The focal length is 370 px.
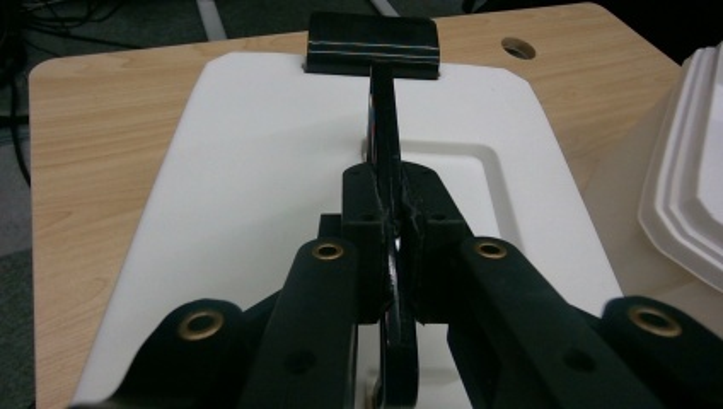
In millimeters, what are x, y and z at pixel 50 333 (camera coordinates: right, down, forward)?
(-191, 79, 225)

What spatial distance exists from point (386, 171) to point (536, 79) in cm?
45.0

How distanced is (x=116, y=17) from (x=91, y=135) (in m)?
1.659

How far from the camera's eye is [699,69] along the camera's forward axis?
0.270 m

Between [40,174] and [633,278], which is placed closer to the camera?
[633,278]

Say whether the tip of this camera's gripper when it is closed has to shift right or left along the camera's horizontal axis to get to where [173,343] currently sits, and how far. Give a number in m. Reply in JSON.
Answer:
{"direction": "left", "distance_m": 0.034}

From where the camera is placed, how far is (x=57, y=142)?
0.299m

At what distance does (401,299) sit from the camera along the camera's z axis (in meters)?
0.089

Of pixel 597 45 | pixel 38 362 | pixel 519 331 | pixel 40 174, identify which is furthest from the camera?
pixel 597 45

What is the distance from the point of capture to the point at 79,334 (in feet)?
0.745

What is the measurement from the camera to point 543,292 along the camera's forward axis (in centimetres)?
6.4

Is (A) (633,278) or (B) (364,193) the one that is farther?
(A) (633,278)

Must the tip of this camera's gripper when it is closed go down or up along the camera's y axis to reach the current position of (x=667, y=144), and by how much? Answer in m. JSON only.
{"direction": "up", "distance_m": 0.032}

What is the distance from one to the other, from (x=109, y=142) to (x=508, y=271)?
1.127ft

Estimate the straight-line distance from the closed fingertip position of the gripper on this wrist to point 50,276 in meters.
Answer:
0.255

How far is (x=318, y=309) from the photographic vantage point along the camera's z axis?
0.201 ft

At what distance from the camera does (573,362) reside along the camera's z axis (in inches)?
2.06

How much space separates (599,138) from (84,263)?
0.515m

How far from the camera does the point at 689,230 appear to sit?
0.184 m

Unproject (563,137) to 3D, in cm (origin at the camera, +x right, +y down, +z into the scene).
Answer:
(23.0, -7.7, 42.0)

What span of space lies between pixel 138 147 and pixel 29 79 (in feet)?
0.424

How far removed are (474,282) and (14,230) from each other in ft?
4.540

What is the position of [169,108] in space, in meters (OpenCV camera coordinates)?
(-0.177, -0.089, 0.339)

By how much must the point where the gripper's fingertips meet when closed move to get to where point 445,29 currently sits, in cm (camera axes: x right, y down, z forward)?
(10.9, -23.2, 39.1)

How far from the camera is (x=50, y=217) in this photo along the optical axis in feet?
0.868

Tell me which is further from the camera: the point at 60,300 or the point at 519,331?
the point at 60,300

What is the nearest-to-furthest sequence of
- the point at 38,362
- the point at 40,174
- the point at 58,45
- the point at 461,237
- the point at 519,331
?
1. the point at 519,331
2. the point at 461,237
3. the point at 38,362
4. the point at 40,174
5. the point at 58,45
